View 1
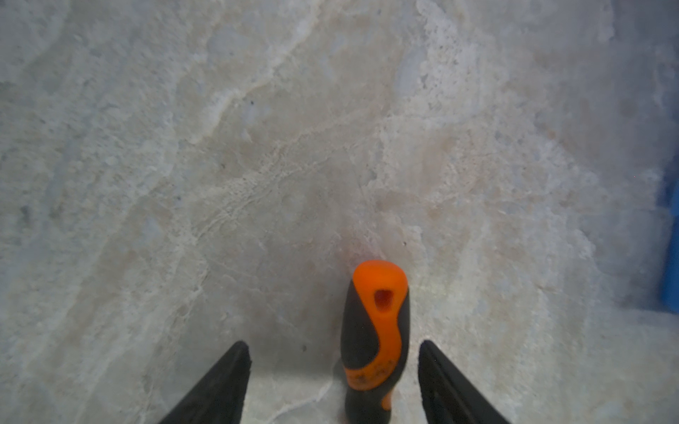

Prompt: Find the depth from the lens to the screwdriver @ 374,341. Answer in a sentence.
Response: The distance from the camera to the screwdriver @ 374,341 is 8.1 cm.

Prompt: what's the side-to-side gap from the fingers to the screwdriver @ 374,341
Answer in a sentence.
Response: Measured left/right from the fingertips, the screwdriver @ 374,341 sits 1.5 cm to the right.

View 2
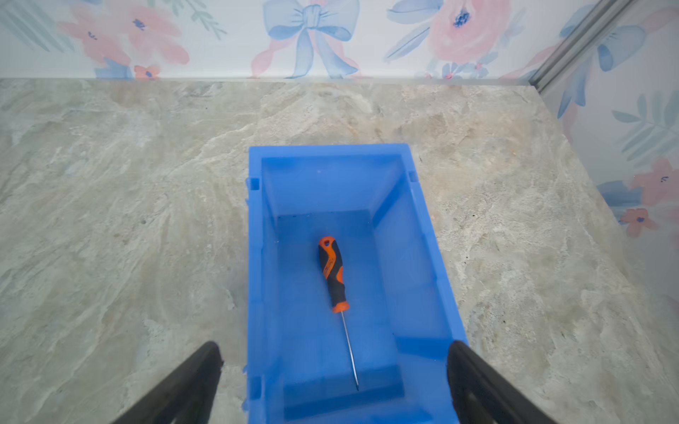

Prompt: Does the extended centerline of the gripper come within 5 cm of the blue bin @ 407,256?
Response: no

